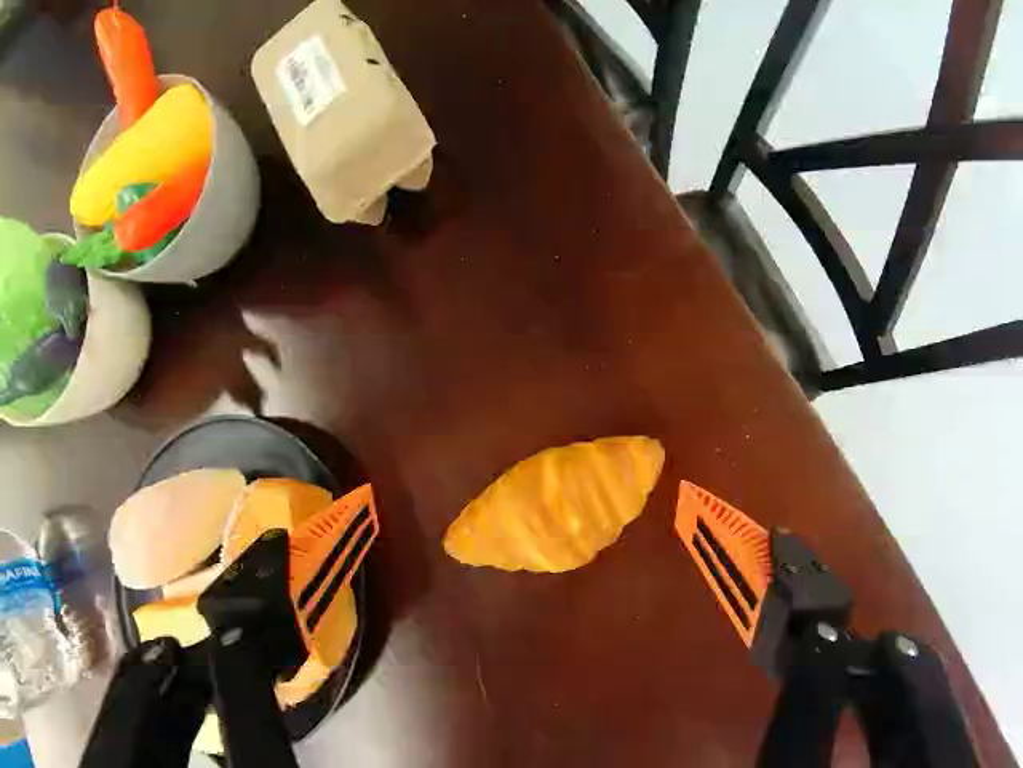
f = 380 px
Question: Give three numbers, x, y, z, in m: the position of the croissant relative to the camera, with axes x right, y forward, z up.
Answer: (0.015, 0.209, -0.059)

